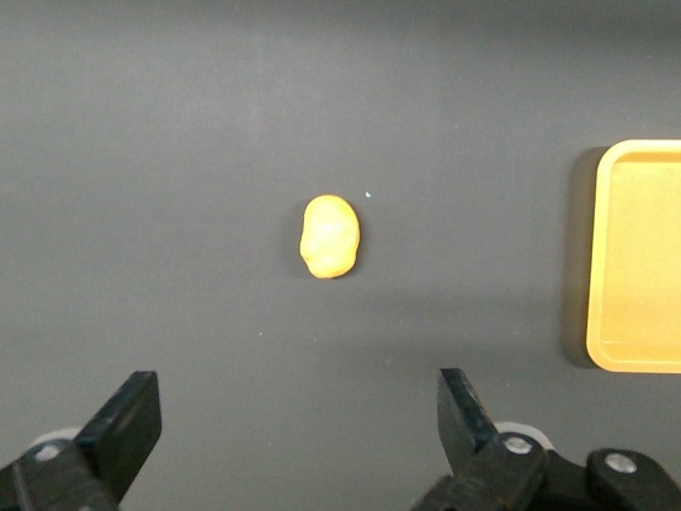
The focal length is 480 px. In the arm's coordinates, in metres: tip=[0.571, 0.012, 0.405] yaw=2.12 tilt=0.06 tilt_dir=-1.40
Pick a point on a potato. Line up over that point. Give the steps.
Potato: pixel (329, 237)
Spot straight below the gripper: (339, 255)
Gap right in the picture ~ -0.011 m
Gap up in the picture ~ 0.021 m
Picture right, in the arm's axes = (cos(yaw), sin(yaw)) = (cos(2.12), sin(2.12)) = (-0.522, 0.853)
Picture up, in the arm's axes = (-sin(yaw), cos(yaw)) = (-0.853, -0.522)
Move = gap right * picture right + gap up * picture up = -0.011 * (-0.522, 0.853) + 0.021 * (-0.853, -0.522) = (-0.012, -0.020) m
Goal = tip + move = (0.571, 0.012) + (-0.012, -0.020) = (0.559, -0.008) m
Length of the move = sqrt((-0.012)**2 + (-0.020)**2) = 0.023 m
Lined up to begin with (within 0.02 m)? 0.023 >= 0.02, so no
